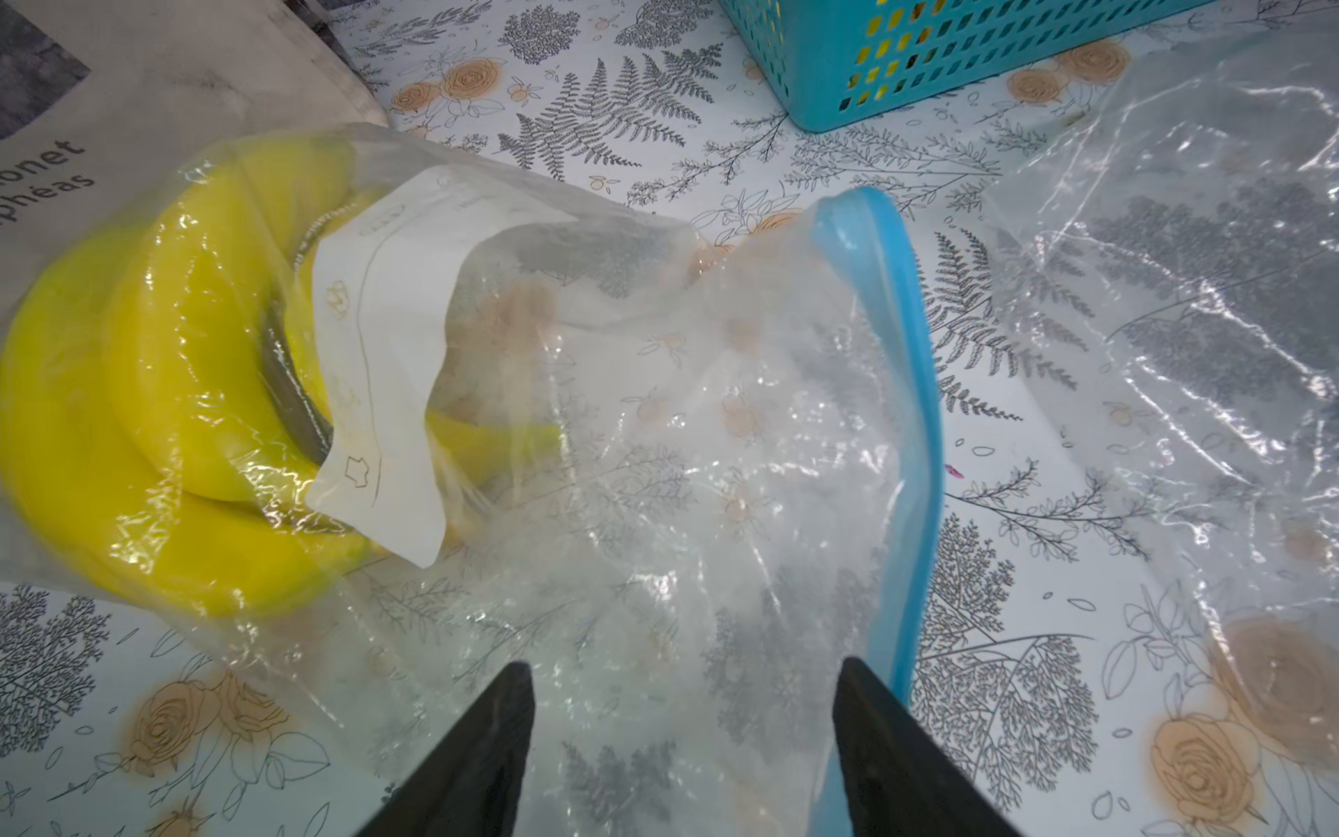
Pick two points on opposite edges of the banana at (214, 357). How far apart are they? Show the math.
Real size: about 11.2 cm
Edge pixels: (198, 494), (240, 142)
Size in the image = sqrt((240 - 198)^2 + (494 - 142)^2) = 354 px
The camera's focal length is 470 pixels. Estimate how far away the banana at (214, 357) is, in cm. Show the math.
Depth = focal length * real size / size in the image = 470 * 11.2 / 354 = 14.9 cm
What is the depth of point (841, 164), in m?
0.260
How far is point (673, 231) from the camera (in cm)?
25.1
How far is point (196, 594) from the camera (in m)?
0.149
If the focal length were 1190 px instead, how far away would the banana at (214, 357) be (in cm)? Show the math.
Depth = focal length * real size / size in the image = 1190 * 11.2 / 354 = 37.6 cm
